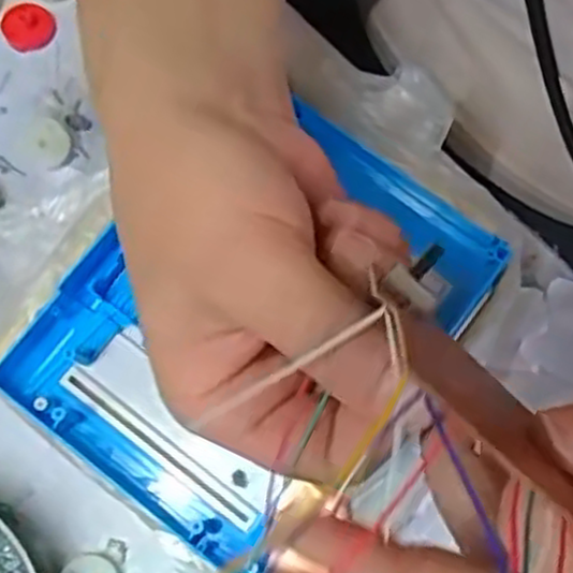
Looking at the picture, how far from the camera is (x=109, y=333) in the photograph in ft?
1.088

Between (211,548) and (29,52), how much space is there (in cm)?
24.8

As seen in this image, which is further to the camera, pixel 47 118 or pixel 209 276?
pixel 47 118

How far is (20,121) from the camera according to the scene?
1.295 ft

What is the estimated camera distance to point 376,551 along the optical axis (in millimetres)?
180

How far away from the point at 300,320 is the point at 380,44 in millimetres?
286

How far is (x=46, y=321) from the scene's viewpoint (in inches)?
12.79

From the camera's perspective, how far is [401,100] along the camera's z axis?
0.339 metres

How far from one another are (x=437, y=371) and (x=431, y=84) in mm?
195

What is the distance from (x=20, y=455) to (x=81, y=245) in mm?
97

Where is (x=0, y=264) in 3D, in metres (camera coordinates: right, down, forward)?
(-0.122, -0.009, 0.364)

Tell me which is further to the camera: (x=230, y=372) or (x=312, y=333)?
(x=230, y=372)

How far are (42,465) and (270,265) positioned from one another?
211 mm

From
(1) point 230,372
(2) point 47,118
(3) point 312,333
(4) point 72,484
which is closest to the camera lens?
(3) point 312,333

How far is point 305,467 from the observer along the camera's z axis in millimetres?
204

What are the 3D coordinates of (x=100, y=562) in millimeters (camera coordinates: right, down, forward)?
(-76, 114, 338)

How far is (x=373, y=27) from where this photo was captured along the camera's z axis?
0.427m

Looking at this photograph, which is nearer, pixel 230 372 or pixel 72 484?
pixel 230 372

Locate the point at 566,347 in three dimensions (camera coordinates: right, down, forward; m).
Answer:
(0.121, 0.026, 0.337)

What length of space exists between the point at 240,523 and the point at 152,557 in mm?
55

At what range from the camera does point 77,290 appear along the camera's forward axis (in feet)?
1.076

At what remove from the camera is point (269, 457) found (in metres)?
0.205

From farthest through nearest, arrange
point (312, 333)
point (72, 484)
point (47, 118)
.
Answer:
1. point (47, 118)
2. point (72, 484)
3. point (312, 333)
